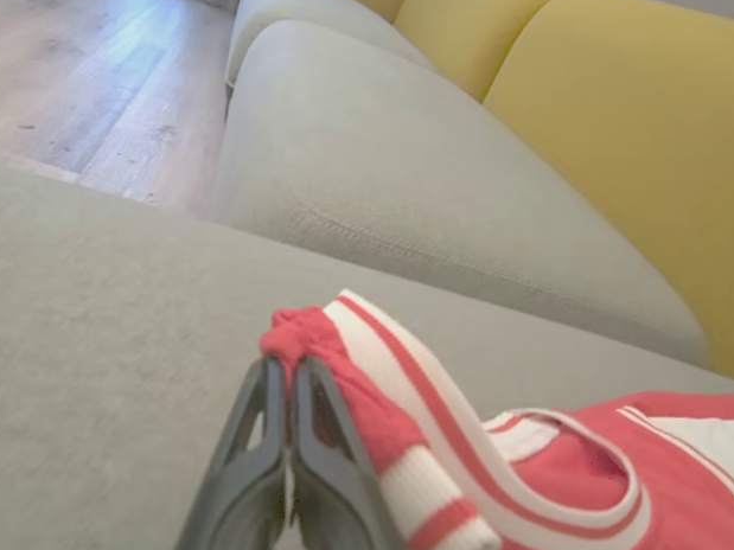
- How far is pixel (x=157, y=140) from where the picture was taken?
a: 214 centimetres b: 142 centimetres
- b
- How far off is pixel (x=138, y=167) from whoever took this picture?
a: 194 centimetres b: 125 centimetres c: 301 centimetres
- b
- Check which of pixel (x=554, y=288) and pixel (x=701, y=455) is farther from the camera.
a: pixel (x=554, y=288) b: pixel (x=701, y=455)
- a
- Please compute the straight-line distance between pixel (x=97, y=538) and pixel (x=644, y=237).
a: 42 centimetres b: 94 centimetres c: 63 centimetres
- b
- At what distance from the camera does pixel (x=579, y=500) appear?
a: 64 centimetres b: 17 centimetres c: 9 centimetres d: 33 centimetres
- b
